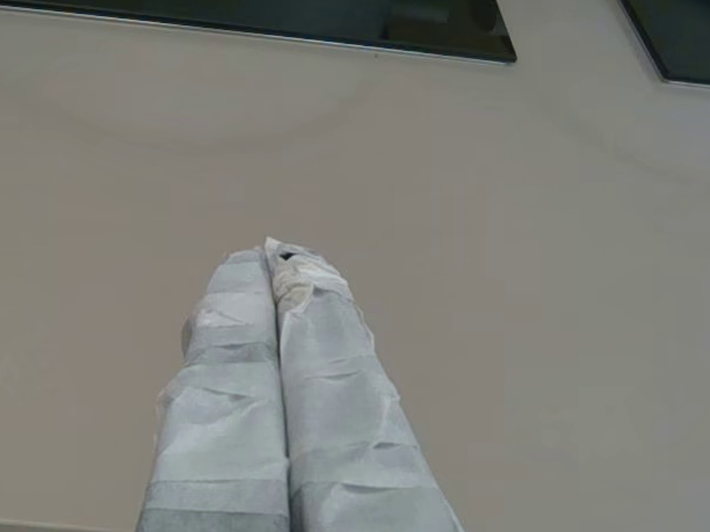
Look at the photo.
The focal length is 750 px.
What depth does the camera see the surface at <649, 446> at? About 29.0 centimeters.
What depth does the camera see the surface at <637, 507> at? About 27.3 centimeters.
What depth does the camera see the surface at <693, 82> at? About 45.0 centimeters.
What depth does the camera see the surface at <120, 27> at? About 38.3 centimeters.
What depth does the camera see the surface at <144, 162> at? About 32.5 centimeters.
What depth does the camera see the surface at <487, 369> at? About 29.6 centimeters.
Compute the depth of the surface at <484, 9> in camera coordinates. Roughly 45.6 centimeters.
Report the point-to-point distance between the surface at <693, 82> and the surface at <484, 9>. Somewhere around 11.8 centimeters.
